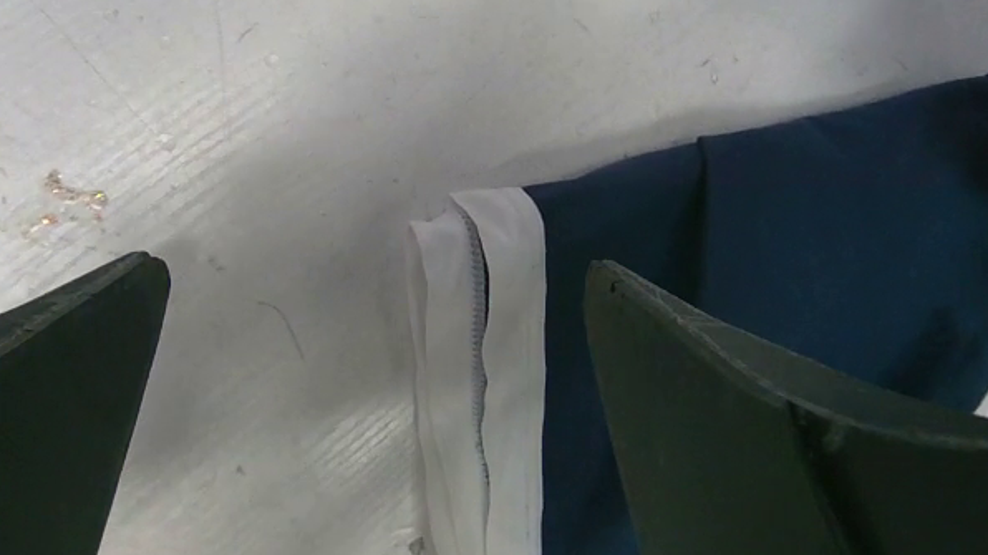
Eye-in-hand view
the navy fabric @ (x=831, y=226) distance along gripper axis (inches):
1.6
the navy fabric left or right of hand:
right
